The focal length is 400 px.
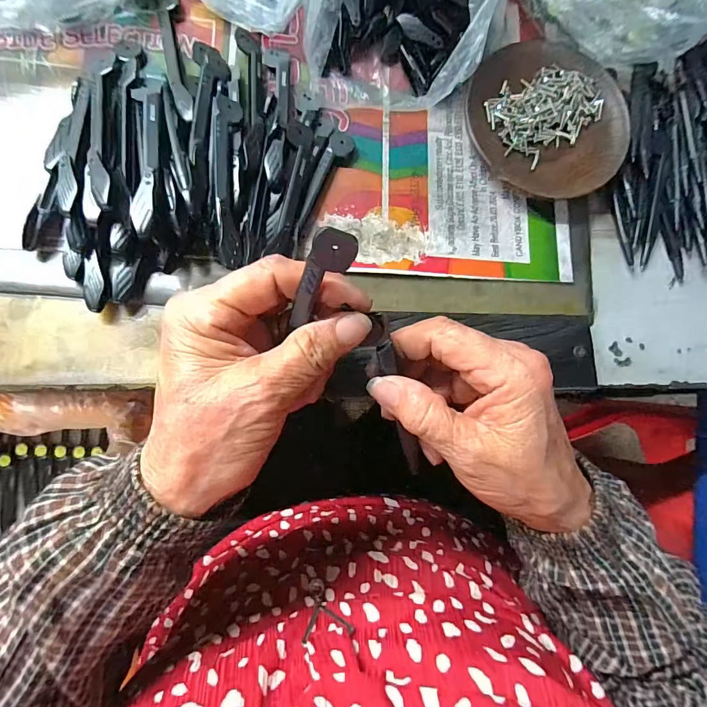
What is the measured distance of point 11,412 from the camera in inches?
13.72

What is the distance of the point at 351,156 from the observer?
0.872ft

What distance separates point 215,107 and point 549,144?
0.745 ft

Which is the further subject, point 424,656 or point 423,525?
point 423,525

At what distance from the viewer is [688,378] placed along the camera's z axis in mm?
282

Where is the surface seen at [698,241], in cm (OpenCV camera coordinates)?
(25.1, -8.1, 29.1)

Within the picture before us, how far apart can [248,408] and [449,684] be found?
0.160 m

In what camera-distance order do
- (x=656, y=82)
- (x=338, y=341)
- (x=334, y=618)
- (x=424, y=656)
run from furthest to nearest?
(x=656, y=82) > (x=334, y=618) > (x=424, y=656) > (x=338, y=341)

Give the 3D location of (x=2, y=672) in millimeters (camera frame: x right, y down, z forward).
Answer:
(-156, 142, 178)

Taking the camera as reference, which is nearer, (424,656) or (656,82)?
(424,656)

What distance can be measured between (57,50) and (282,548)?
36.8 centimetres

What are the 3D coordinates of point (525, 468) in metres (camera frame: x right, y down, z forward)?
(0.075, 0.050, 0.174)

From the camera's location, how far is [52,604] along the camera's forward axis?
0.162 metres

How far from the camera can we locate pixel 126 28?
0.261 meters

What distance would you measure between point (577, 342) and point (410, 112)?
0.640ft

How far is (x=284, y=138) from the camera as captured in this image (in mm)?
246

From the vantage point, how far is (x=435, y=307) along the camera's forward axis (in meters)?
0.261

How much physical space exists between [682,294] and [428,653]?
0.294 metres

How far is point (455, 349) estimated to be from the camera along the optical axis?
17.8 centimetres

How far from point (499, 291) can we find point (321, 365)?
6.12 inches

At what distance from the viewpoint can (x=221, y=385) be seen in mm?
155

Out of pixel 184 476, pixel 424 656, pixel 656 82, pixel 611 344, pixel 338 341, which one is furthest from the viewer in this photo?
pixel 656 82

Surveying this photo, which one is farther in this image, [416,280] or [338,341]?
[416,280]
